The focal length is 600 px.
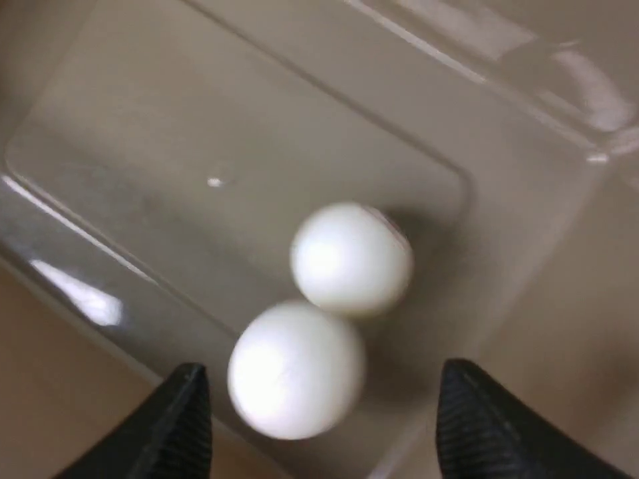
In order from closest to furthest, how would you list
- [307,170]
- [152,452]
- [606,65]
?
[152,452], [606,65], [307,170]

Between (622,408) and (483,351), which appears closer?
(622,408)

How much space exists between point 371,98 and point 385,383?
103 millimetres

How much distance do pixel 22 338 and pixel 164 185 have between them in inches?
2.92

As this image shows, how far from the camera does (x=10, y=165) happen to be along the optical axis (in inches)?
9.38

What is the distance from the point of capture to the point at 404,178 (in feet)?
0.71

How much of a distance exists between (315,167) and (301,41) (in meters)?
0.05

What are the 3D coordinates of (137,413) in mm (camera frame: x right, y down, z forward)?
(-28, 27, 93)

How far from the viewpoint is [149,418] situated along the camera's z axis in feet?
0.30

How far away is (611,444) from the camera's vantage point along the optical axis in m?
0.15

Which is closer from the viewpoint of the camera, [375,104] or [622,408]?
[622,408]

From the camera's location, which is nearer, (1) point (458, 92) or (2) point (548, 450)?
(2) point (548, 450)

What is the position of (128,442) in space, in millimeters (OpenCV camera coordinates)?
(-27, 29, 85)

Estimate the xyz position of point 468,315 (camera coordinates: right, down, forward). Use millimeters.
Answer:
(52, 27, 212)

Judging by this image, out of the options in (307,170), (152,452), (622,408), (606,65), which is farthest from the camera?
(307,170)

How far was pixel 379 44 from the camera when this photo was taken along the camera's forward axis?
0.22 m

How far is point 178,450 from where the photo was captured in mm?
94

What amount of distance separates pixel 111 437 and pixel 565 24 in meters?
0.18

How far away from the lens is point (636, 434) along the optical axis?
0.14 metres

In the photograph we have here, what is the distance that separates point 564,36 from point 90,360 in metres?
0.19

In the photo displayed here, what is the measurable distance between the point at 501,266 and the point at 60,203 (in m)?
0.17

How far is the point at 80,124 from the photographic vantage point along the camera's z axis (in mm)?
237

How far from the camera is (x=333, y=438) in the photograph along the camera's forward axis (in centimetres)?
21.6
